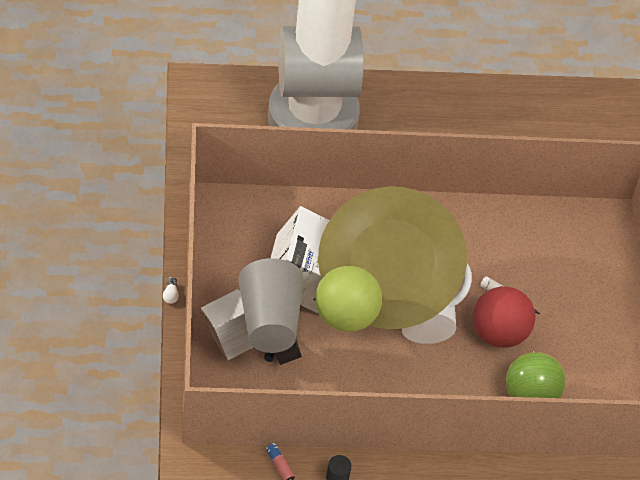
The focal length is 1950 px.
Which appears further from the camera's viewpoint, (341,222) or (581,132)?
(581,132)

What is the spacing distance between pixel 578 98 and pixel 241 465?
761 mm

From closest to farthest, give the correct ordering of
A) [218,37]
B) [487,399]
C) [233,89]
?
[487,399], [233,89], [218,37]

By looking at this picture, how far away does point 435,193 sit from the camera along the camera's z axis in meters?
2.602

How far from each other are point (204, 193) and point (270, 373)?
290 millimetres

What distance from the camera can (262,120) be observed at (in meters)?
2.655

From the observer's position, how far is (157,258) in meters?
3.359

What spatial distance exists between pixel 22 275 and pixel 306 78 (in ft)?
3.172

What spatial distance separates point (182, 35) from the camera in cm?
366.4

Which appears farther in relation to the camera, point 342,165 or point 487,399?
point 342,165

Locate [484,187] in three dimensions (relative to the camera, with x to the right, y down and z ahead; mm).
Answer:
(219, -70, 2599)

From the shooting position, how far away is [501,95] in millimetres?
2718

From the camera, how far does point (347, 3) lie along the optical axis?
8.038 ft

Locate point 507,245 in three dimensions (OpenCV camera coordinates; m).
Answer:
(0.246, 0.007, 2.562)

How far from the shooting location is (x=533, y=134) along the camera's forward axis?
2681 millimetres

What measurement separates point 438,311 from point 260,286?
22.9 centimetres

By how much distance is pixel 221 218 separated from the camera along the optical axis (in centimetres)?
254.7
